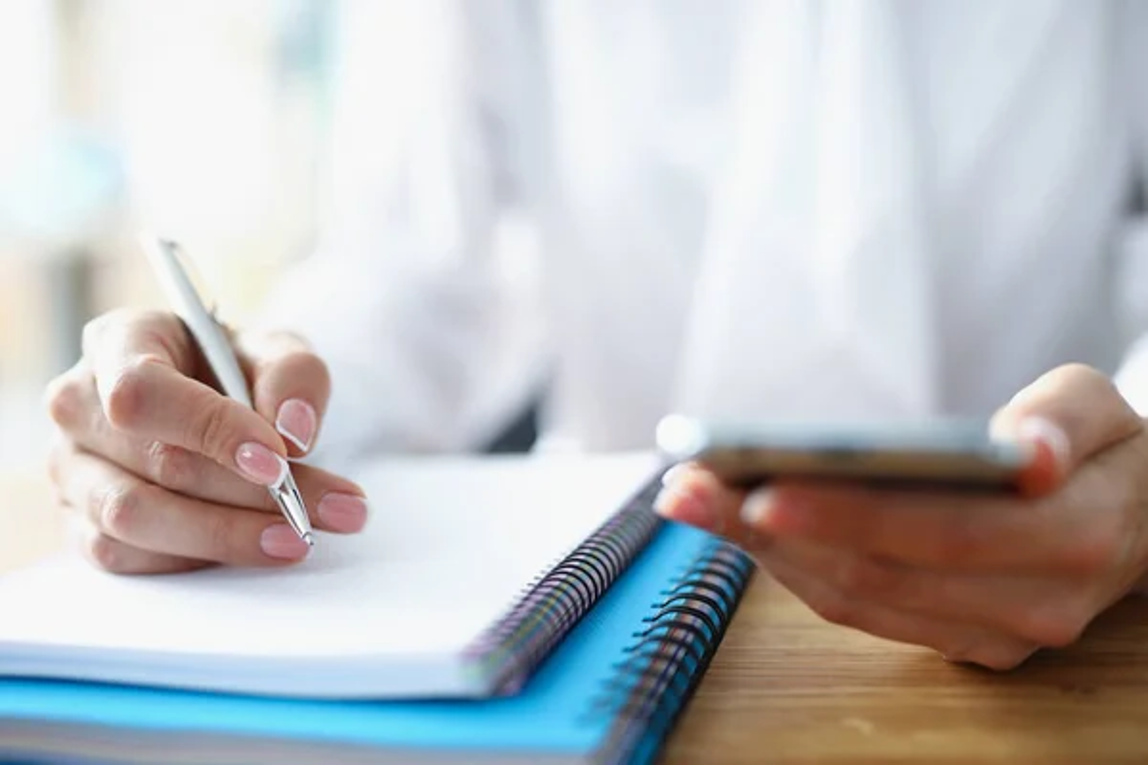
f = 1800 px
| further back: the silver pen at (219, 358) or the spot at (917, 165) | the spot at (917, 165) |
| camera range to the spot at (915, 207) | 79.7 cm |
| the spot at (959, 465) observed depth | 39.8 cm |
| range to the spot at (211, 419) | 53.3 cm |
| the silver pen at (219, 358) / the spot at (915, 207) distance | 34.8 cm |
